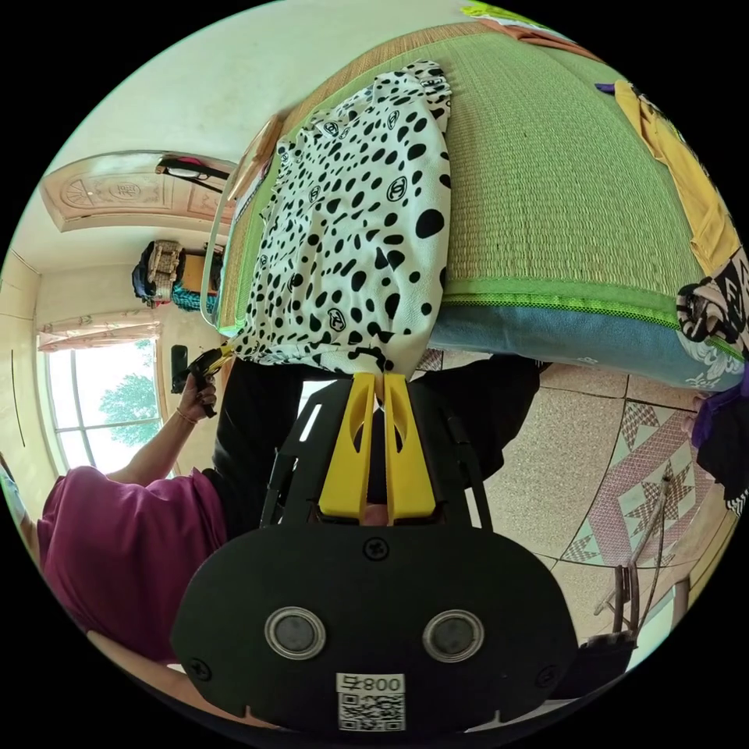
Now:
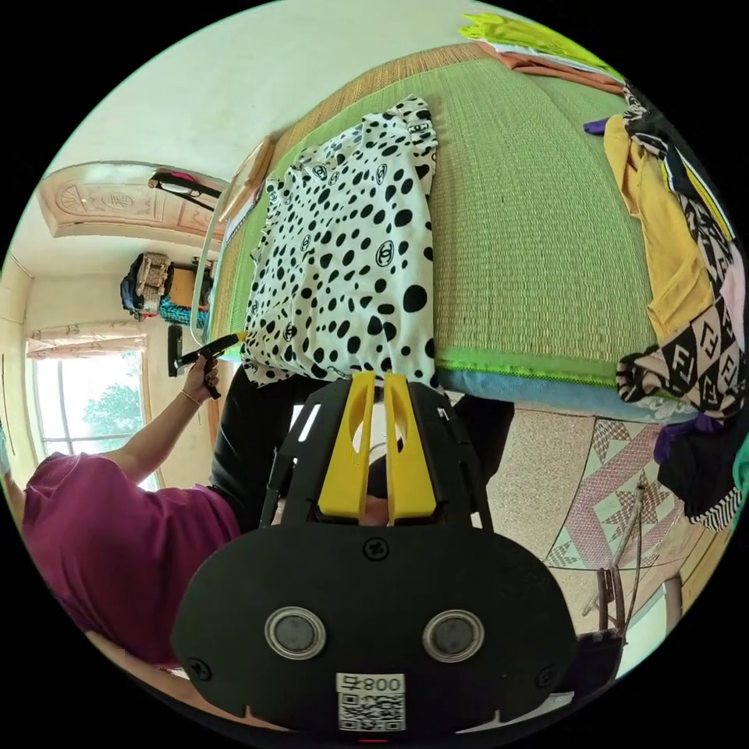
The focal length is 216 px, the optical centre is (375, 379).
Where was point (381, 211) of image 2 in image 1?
[394, 152]
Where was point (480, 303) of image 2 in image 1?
[515, 228]
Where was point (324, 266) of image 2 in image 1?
[332, 211]
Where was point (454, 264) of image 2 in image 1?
[479, 192]
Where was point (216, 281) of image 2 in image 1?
[225, 260]
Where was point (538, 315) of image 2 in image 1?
[584, 239]
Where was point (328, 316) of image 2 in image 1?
[333, 258]
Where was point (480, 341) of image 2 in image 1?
[520, 268]
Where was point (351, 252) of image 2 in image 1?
[361, 193]
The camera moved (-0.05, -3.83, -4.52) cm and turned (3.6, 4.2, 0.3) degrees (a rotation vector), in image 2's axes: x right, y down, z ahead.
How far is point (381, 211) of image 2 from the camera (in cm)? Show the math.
In image 1: (394, 152)
Lens distortion: too large to triangulate
Depth by eye ≈ 22.4 cm
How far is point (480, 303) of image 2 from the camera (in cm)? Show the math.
In image 1: (515, 228)
Lens distortion: too large to triangulate
Depth by eye ≈ 18.3 cm
